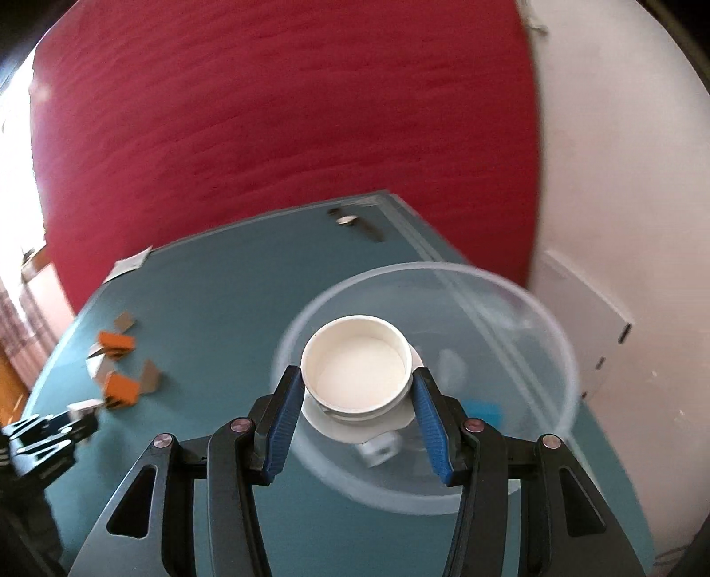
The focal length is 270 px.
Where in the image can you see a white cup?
(355, 370)

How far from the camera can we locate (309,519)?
12.9 cm

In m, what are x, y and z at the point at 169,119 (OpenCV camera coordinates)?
(-0.454, -0.438, 0.433)

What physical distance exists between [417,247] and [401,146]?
1.152 feet

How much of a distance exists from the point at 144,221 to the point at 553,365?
86.2 cm

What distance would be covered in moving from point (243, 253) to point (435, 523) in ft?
1.52

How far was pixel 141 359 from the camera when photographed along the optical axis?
0.847 feet

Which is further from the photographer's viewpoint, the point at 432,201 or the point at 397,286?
the point at 432,201

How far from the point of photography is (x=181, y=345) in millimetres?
274

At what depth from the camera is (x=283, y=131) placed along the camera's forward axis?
52.2 centimetres

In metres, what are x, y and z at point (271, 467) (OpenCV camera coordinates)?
(-0.025, 0.048, 0.066)

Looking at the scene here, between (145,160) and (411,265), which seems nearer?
(411,265)

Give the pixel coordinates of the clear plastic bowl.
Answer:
(523, 306)

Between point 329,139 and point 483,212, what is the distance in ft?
1.53

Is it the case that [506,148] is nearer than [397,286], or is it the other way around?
[397,286]

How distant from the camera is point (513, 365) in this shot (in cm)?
20.3

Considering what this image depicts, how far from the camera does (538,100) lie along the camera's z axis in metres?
0.53

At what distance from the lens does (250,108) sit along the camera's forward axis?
476mm

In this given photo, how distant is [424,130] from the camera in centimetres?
55.9
